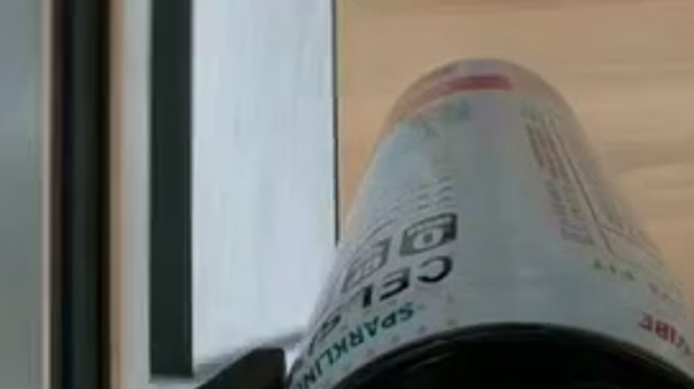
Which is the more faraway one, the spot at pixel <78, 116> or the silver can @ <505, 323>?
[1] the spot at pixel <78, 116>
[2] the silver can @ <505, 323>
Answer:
[1]
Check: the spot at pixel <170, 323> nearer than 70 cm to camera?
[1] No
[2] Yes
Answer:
[2]
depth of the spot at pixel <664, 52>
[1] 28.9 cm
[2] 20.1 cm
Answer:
[1]
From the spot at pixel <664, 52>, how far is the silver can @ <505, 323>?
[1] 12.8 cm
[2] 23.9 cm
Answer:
[2]
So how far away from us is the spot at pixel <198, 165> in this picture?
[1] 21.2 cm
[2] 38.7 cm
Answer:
[2]
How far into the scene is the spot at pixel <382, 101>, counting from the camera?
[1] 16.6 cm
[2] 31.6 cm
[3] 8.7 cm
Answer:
[2]
